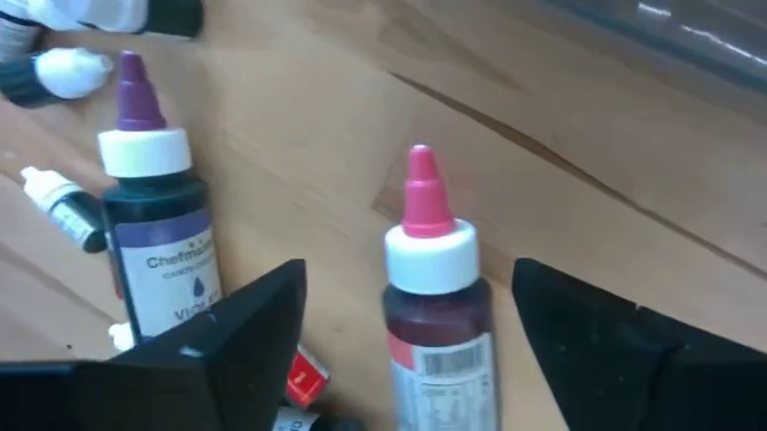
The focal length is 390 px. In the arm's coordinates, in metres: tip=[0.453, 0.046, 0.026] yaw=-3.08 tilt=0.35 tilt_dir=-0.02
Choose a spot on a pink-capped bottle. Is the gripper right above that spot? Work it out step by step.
Pink-capped bottle: at (434, 298)
Where the gripper would land: (424, 273)
Offset right in the image ≈ 0.003 m
Offset up in the image ≈ -0.008 m
Image right, in the arm's axes = (cos(yaw), sin(yaw)) = (cos(-3.08), sin(-3.08)) = (-0.998, -0.062)
Image up, in the arm's axes = (-sin(yaw), cos(yaw)) = (0.062, -0.998)
Move = offset right · image right + offset up · image up = 0.003 · (-0.998, -0.062) + (-0.008) · (0.062, -0.998) = (-0.003, 0.008) m
New position = tip + move = (0.453, 0.046) + (-0.003, 0.008) = (0.450, 0.054) m
Distance to move = √((-0.003)² + 0.008²) = 0.009 m
Lined up (within 0.02 m)? 0.009 < 0.02, so yes
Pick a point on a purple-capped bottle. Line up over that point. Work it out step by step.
Purple-capped bottle: at (157, 228)
Where the gripper would land: (424, 273)
Offset right in the image ≈ -0.093 m
Offset up in the image ≈ 0.005 m
Image right, in the arm's axes = (cos(yaw), sin(yaw)) = (cos(-3.08), sin(-3.08)) = (-0.998, -0.062)
Image up, in the arm's axes = (-sin(yaw), cos(yaw)) = (0.062, -0.998)
Move = offset right · image right + offset up · image up = -0.093 · (-0.998, -0.062) + 0.005 · (0.062, -0.998) = (0.093, 0.001) m
New position = tip + move = (0.453, 0.046) + (0.093, 0.001) = (0.546, 0.047) m
Distance to move = √(0.093² + 0.001²) = 0.093 m
Lined up before the move (within 0.02 m)? 0.093 ≥ 0.02, so no
